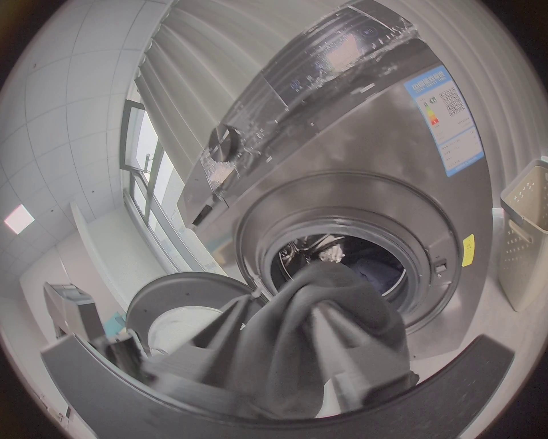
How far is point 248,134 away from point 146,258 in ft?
12.757

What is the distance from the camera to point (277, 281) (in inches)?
13.73

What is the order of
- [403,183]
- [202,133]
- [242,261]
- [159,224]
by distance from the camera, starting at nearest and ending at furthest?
[403,183], [242,261], [202,133], [159,224]

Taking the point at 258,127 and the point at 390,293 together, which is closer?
the point at 258,127

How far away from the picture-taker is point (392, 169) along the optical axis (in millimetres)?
132

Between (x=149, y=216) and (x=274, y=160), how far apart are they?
3581 millimetres

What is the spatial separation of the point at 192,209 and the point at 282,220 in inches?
9.06

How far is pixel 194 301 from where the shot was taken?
11.70 inches

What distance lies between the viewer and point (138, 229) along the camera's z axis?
266.2cm

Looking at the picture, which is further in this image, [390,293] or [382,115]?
[390,293]

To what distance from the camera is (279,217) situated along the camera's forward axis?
9.60 inches

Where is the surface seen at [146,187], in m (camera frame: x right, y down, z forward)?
(-2.340, -0.580, 2.145)

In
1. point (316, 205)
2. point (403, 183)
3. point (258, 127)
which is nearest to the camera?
point (403, 183)

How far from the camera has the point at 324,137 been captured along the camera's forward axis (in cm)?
14.9

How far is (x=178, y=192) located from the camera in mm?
1770

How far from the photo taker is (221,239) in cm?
34.4

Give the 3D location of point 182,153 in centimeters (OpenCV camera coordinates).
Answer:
(-72.0, -51.7, 98.7)

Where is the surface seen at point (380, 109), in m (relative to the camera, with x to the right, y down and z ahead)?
(0.108, -0.111, 0.109)

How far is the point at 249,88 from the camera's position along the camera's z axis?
0.159 meters

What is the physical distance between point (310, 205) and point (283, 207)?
0.044 metres

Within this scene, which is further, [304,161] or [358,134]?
[304,161]

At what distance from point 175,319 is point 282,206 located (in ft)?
1.186

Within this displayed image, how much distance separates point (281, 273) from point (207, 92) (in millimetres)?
1054
